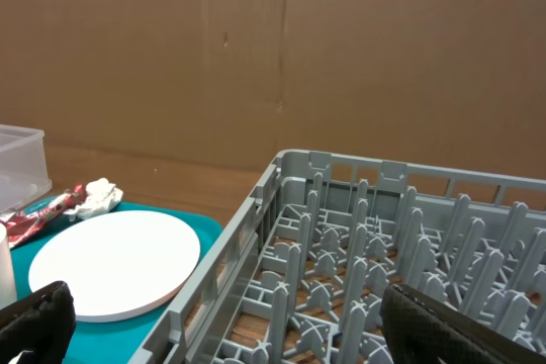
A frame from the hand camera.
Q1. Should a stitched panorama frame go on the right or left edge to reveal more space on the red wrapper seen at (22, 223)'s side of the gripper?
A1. left

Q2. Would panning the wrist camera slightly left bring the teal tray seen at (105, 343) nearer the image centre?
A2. yes

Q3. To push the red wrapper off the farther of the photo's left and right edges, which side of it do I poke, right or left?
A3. left

